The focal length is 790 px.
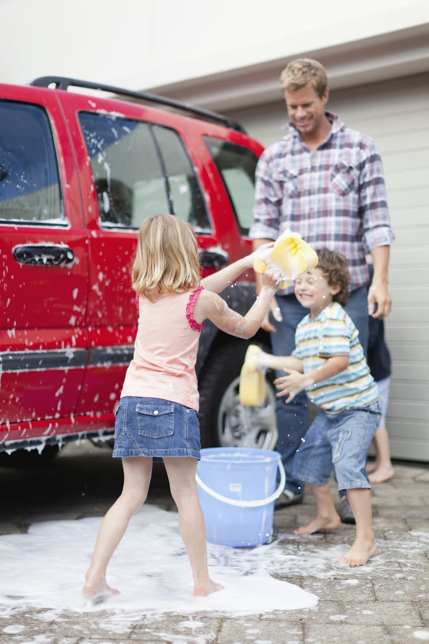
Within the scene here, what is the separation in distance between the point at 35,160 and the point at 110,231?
495 millimetres

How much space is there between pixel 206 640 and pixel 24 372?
1496 mm

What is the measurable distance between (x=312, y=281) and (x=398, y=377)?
2468 mm

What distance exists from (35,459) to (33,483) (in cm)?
33

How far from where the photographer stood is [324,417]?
12.6 ft

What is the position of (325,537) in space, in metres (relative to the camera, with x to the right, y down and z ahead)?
(0.54, 1.05, 3.83)

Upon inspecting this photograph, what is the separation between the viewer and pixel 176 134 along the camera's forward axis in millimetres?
4516

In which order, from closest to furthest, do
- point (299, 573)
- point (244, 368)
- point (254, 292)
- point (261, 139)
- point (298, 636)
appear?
point (298, 636) < point (299, 573) < point (244, 368) < point (254, 292) < point (261, 139)

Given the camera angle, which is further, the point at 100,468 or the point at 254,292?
the point at 100,468

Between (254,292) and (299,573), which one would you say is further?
(254,292)

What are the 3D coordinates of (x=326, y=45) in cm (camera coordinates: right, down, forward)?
(81, -198, 567)

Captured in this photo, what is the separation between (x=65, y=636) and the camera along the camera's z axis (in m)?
2.55

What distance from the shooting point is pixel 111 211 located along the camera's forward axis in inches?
156

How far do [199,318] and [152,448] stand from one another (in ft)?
1.65

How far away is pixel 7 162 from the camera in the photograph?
11.6ft

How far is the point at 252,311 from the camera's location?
3010 millimetres

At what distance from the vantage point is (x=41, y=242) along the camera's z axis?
3566mm

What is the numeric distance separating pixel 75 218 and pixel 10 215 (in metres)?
0.36

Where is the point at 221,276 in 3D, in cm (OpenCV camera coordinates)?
(3, -18, 315)

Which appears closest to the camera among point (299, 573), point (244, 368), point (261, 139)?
point (299, 573)

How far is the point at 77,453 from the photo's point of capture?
623cm

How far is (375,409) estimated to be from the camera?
12.1 feet
